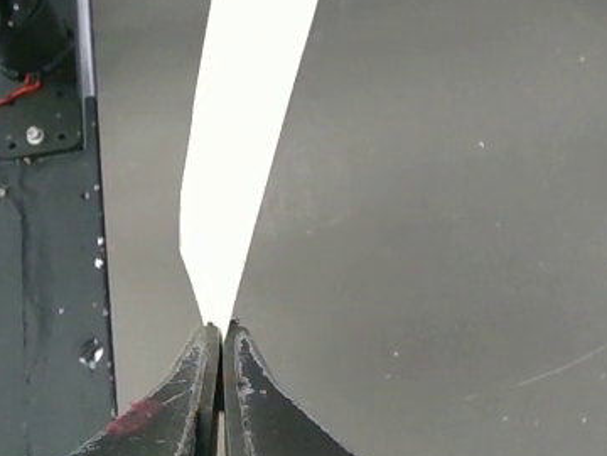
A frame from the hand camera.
(1) Has the letter seen at 257,44 got more than 9.2 inches of space between it and the camera?
Solution: No.
(2) Does the surface at 322,152 sit beyond the 50 inches mark from the camera?
Solution: No.
(3) How far off is the surface at 19,59 from whoever took this picture?
Solution: Approx. 19.6 inches.
(4) is the camera less than 40 inches away from the surface at 17,215
Solution: Yes.
(5) Estimate depth: the surface at 503,335.
Solution: Approx. 17.7 inches.
(6) Distance from the surface at 44,255 to the letter seen at 257,44?
Solution: Approx. 15.1 inches.
